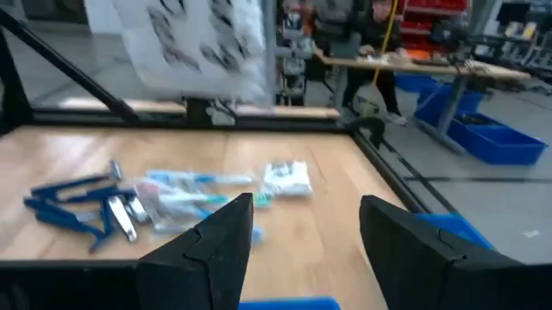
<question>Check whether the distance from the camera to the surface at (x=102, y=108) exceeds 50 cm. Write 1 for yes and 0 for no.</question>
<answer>1</answer>
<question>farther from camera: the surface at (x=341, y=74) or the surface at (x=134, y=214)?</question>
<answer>The surface at (x=341, y=74).</answer>
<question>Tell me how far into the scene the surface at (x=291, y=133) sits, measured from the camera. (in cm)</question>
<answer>66.3 cm.</answer>
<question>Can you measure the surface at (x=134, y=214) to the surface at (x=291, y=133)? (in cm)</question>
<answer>38.9 cm.</answer>
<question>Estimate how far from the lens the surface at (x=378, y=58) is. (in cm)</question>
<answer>223.8 cm.</answer>
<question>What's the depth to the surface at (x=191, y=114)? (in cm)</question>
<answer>62.8 cm.</answer>
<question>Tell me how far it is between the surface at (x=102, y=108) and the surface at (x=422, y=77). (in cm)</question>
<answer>395.1 cm.</answer>
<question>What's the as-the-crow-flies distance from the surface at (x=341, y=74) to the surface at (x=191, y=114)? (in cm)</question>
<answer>212.6 cm.</answer>
